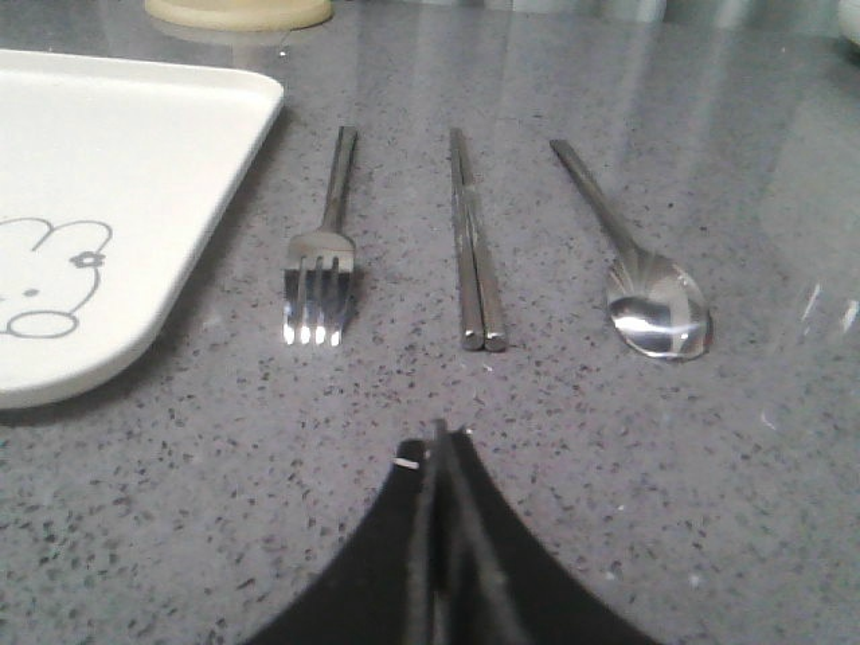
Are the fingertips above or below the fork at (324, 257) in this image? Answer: below
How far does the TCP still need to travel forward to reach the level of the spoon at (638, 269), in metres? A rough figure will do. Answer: about 0.15 m
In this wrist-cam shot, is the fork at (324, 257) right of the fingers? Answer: no
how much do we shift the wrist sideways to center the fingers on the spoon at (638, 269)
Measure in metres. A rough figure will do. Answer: right 0.08 m
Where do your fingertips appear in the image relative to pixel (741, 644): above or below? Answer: above
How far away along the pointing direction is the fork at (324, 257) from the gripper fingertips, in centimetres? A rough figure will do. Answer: about 12 cm
